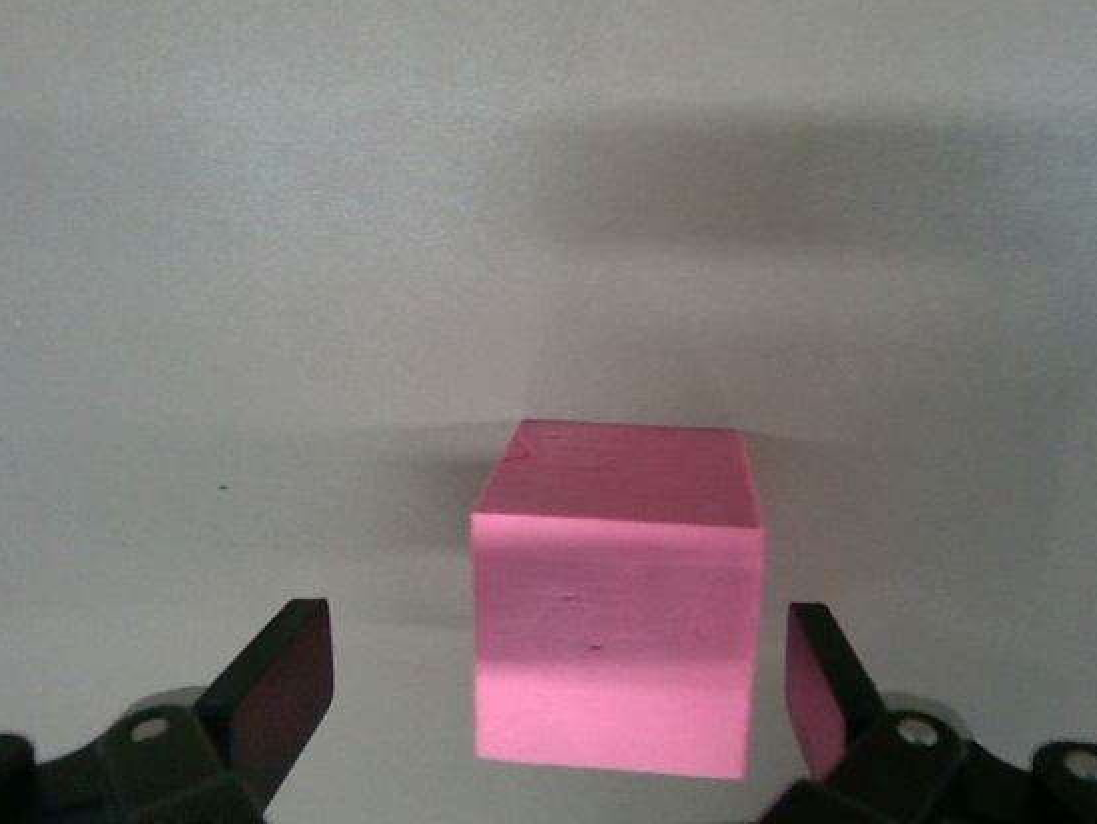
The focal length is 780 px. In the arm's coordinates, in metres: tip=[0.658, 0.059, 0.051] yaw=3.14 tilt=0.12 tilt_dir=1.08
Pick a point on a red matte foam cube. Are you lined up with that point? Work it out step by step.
Red matte foam cube: at (619, 615)
Going straight down, the gripper lands at: (558, 646)
Error right in the picture: about 0.013 m
Error up in the picture: about 0.008 m
Picture right, in the arm's axes = (cos(yaw), sin(yaw)) = (cos(3.14), sin(3.14)) = (-1.000, 0.002)
Picture up, in the arm's axes = (-sin(yaw), cos(yaw)) = (-0.002, -1.000)
Move = error right * picture right + error up * picture up = 0.013 * (-1.000, 0.002) + 0.008 * (-0.002, -1.000) = (-0.013, -0.008) m
Target = tip + move = (0.658, 0.059) + (-0.013, -0.008) = (0.645, 0.051) m
Distance to move = sqrt((-0.013)^2 + (-0.008)^2) = 0.015 m
Lined up (within 0.02 m)? 0.015 < 0.02, so yes
